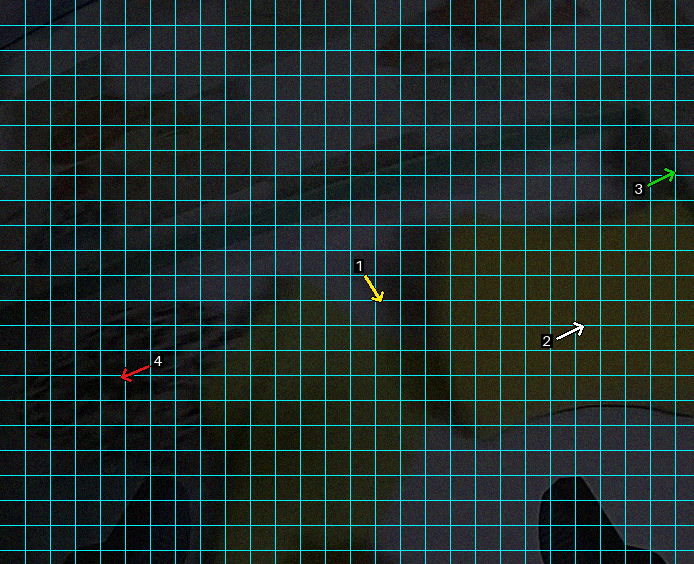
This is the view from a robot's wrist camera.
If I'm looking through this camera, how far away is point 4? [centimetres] around 21.5 cm
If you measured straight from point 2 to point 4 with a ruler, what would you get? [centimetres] around 15.6 cm
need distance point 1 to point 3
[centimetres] around 12.1 cm
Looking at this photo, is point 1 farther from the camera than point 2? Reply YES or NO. YES
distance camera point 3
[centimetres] around 21.5 cm
